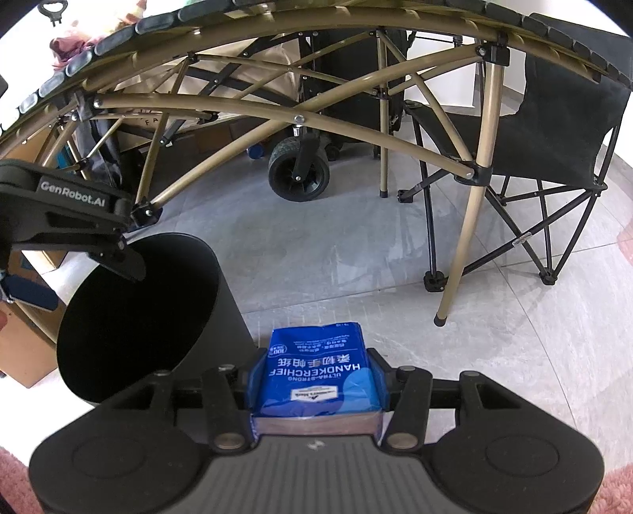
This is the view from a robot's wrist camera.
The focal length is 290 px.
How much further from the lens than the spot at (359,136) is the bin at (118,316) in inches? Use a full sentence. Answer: Behind the spot at (359,136), at a greater camera distance, sits the bin at (118,316), by 3.4 in.
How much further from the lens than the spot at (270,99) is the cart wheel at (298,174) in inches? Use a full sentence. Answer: Behind the spot at (270,99), at a greater camera distance, sits the cart wheel at (298,174), by 4.3 in.
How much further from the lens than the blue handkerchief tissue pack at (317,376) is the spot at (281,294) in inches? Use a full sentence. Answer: Behind the blue handkerchief tissue pack at (317,376), at a greater camera distance, sits the spot at (281,294), by 19.3 in.
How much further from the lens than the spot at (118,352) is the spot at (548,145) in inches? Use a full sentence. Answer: Behind the spot at (118,352), at a greater camera distance, sits the spot at (548,145), by 3.3 in.
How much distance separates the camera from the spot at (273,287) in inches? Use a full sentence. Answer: The distance from the camera to the spot at (273,287) comes out to 24.1 in.
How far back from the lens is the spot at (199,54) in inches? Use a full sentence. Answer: The distance from the camera to the spot at (199,54) comes out to 17.9 in.
